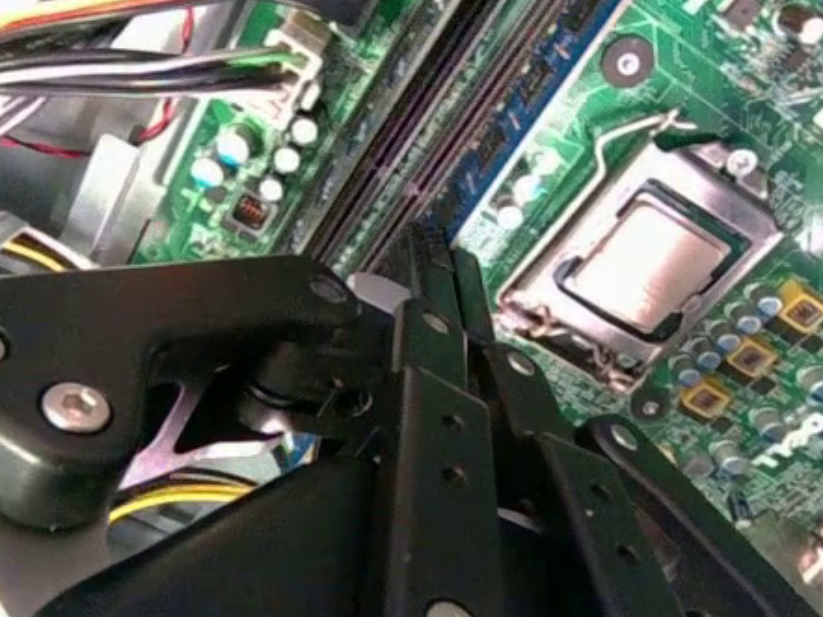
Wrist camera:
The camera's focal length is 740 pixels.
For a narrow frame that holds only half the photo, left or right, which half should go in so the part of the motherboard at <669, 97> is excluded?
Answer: left
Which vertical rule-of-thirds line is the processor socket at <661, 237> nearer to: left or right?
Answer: right
